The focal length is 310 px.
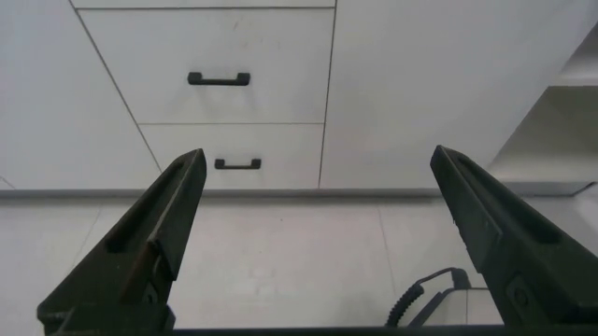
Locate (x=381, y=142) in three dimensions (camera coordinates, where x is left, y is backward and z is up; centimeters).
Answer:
(-18.2, -66.5, 6.0)

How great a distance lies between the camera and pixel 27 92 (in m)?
0.56

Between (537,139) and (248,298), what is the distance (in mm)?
932

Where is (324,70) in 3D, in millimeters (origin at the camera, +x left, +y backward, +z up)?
(-46, -525, 171)

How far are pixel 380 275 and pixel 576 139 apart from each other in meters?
0.72

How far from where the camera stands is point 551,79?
0.55 m

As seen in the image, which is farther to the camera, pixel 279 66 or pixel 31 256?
pixel 31 256

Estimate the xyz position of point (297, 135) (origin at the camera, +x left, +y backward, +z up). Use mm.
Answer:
(1, -645, 72)

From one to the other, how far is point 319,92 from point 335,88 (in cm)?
3.2

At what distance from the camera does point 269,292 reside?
73.0cm

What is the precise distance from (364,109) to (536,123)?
694mm

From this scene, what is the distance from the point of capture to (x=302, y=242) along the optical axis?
81.0 cm

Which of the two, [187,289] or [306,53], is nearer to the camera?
[306,53]

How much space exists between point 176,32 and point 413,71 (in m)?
0.40

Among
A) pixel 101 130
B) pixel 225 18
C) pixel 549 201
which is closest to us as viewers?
pixel 225 18

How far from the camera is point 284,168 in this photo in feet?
2.39

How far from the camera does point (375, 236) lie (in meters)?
0.82

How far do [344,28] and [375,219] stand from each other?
0.54 m

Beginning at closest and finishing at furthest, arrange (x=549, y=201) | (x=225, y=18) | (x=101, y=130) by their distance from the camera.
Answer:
(x=225, y=18)
(x=101, y=130)
(x=549, y=201)

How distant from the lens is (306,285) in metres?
0.74

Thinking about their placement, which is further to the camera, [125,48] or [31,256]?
[31,256]

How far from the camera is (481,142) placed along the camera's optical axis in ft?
2.22

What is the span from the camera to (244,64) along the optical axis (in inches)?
20.32
